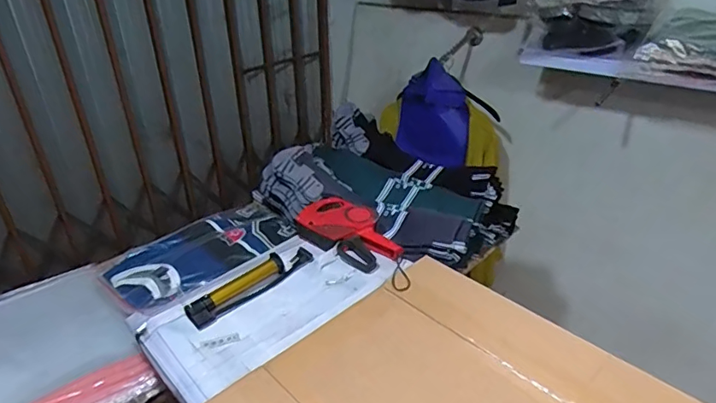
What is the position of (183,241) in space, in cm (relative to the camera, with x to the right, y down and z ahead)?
(-38.3, 8.7, 111.4)

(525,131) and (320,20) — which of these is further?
(320,20)

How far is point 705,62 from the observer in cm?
114.5

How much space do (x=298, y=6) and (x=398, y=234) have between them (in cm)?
155.6

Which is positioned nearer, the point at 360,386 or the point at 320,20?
the point at 360,386

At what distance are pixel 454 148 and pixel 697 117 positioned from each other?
28.05 inches

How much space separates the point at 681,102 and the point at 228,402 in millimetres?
1502

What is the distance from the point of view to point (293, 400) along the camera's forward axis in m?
0.693

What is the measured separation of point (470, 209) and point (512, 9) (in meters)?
0.912

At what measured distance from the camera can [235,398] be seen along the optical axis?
696mm

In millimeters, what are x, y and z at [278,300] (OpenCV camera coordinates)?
(-140, 176, 897)

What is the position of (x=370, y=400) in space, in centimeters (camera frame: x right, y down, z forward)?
(1.7, 27.2, 69.5)

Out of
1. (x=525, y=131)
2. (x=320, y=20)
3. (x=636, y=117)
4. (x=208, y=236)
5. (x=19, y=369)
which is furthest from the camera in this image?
(x=320, y=20)

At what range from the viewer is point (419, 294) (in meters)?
0.876

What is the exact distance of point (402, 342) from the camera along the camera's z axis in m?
0.780

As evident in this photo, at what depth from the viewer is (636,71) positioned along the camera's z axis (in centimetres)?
125.1

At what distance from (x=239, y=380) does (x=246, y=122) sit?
5.578 feet

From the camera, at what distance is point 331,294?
0.903m

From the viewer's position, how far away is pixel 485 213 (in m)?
1.185

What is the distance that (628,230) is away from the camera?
171.3 centimetres

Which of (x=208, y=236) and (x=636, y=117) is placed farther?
(x=636, y=117)

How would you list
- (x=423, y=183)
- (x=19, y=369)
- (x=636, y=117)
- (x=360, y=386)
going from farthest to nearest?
1. (x=636, y=117)
2. (x=423, y=183)
3. (x=19, y=369)
4. (x=360, y=386)

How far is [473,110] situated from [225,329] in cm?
112.1
